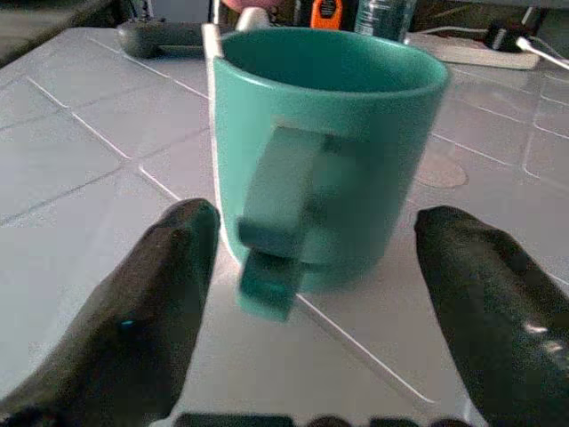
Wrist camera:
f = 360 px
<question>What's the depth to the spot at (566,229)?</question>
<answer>20.6 centimeters</answer>
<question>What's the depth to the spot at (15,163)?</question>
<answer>21.1 centimeters</answer>
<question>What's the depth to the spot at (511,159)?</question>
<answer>27.1 centimeters</answer>
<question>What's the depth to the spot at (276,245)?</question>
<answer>8.3 centimeters</answer>
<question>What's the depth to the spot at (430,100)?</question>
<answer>10.3 centimeters</answer>
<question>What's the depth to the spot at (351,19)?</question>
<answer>43.8 centimeters</answer>
